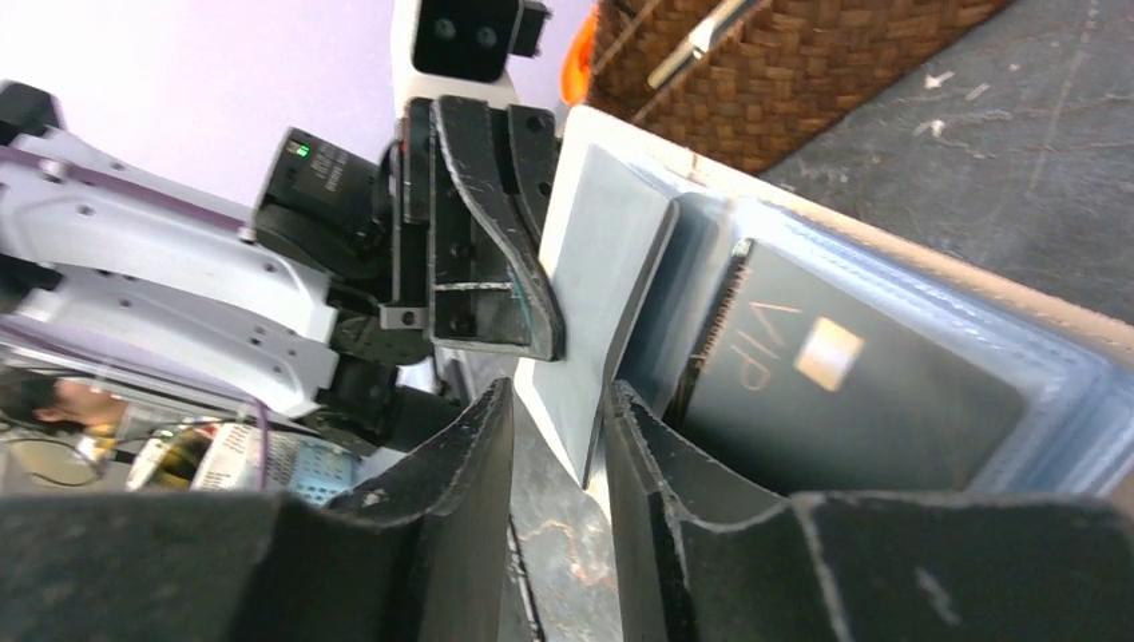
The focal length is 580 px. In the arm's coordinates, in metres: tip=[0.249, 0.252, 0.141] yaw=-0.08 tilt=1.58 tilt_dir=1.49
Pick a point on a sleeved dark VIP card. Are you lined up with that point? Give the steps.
Sleeved dark VIP card: pixel (829, 388)
Spot straight below the gripper: (860, 504)
Offset right in the picture ≈ 0.061 m (measured in the arm's xy plane; from this camera angle, the point appears left of the landing spot)
Offset up in the picture ≈ -0.027 m (measured in the arm's xy plane; from this camera angle, the point appears above the landing spot)
Picture right, in the arm's axes = (cos(yaw), sin(yaw)) = (cos(-0.08), sin(-0.08)) = (0.997, -0.080)
Picture up, in the arm's axes = (-sin(yaw), cos(yaw)) = (0.080, 0.997)
Move = offset right × picture right + offset up × picture up = 0.061 × (0.997, -0.080) + (-0.027) × (0.080, 0.997) = (0.059, -0.032) m
Goal = tip + move = (0.249, 0.252) + (0.059, -0.032) = (0.308, 0.220) m
Distance to move = √(0.059² + (-0.032)²) = 0.067 m
Lined up (within 0.02 m)? 0.067 ≥ 0.02, so no
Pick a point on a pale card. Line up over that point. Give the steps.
Pale card: pixel (595, 281)
Spot straight below the gripper: (860, 504)
Offset right in the picture ≈ 0.015 m (measured in the arm's xy plane; from this camera angle, the point appears left of the landing spot)
Offset up in the picture ≈ 0.026 m
Picture right, in the arm's axes = (cos(yaw), sin(yaw)) = (cos(-0.08), sin(-0.08)) = (0.997, -0.080)
Picture up, in the arm's axes = (-sin(yaw), cos(yaw)) = (0.080, 0.997)
Move = offset right × picture right + offset up × picture up = 0.015 × (0.997, -0.080) + 0.026 × (0.080, 0.997) = (0.017, 0.025) m
Goal = tip + move = (0.249, 0.252) + (0.017, 0.025) = (0.266, 0.277) m
Distance to move = √(0.017² + 0.025²) = 0.030 m
Lined up before moving (within 0.02 m)? 0.030 ≥ 0.02, so no
